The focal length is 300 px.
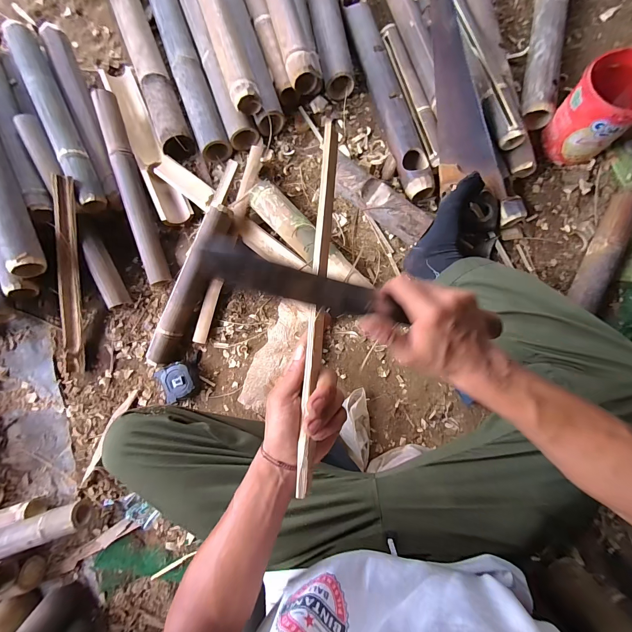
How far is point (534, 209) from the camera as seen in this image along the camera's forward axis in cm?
69.8

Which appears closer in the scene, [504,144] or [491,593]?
[491,593]

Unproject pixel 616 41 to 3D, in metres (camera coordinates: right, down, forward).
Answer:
(0.713, -0.651, 0.721)

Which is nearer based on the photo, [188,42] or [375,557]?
[375,557]

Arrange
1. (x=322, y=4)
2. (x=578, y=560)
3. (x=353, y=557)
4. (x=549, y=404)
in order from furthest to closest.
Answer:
(x=322, y=4), (x=578, y=560), (x=353, y=557), (x=549, y=404)

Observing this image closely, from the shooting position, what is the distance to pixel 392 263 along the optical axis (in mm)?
707

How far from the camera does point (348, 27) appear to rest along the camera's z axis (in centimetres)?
73.8

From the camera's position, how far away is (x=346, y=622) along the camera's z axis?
0.967 feet

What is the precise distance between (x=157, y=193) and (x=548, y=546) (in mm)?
1150

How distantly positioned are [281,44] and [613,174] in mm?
807

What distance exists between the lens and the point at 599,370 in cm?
42.3

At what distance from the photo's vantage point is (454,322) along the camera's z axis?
27.2 cm

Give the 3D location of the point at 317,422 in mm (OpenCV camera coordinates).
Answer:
(2, 100, 287)

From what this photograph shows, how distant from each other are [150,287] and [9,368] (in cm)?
38.5

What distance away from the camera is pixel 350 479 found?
1.518ft

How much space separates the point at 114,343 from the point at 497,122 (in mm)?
987

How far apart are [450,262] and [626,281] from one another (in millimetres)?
401

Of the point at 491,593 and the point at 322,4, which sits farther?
the point at 322,4

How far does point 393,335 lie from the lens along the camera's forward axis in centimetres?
28.0

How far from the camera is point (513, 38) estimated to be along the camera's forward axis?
75.9 centimetres

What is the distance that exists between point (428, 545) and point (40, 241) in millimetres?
907

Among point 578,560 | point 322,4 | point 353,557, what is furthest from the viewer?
point 322,4

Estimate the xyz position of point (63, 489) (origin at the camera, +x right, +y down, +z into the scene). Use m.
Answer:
(-0.573, 0.394, 0.690)
